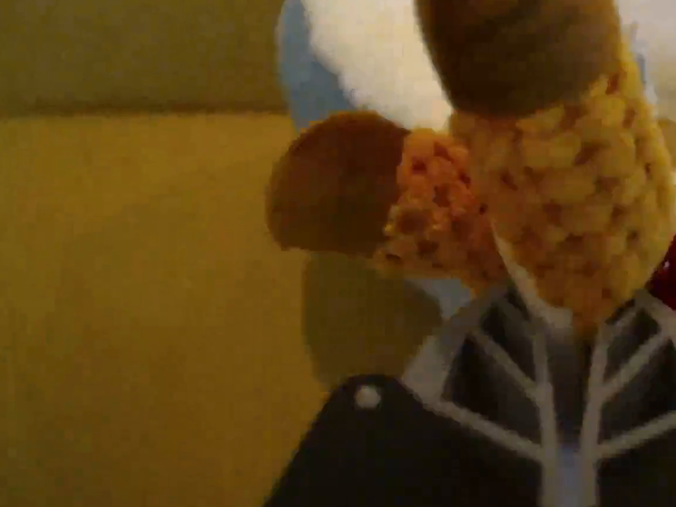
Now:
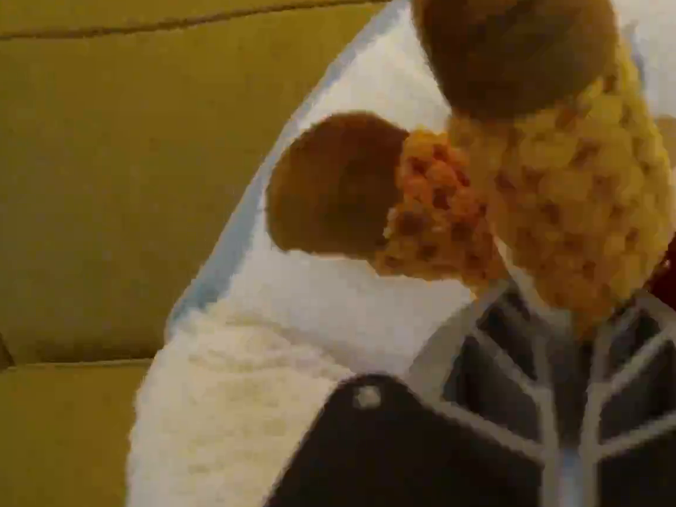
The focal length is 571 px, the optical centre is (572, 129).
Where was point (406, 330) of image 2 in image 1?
out of view
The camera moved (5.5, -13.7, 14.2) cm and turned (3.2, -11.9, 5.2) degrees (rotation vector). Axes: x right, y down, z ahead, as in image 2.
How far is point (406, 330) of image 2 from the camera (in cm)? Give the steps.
Same point in image 1: out of view, so can't triangulate
Depth ≈ 21.1 cm
